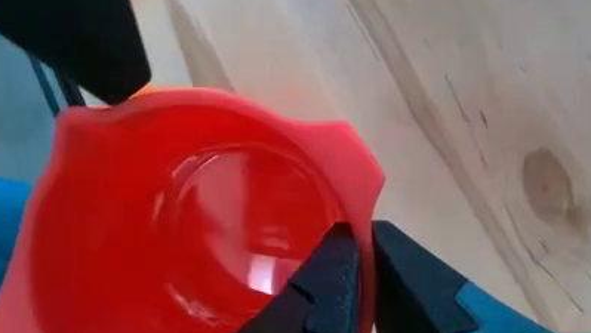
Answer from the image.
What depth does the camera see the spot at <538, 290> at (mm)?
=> ~182mm
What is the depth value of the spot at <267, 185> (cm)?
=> ~13.5cm
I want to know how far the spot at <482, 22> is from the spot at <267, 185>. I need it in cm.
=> ~10.8cm
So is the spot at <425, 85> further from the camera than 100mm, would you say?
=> Yep
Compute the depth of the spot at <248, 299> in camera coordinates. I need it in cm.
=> ~13.9cm
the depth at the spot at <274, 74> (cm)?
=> ~24.4cm
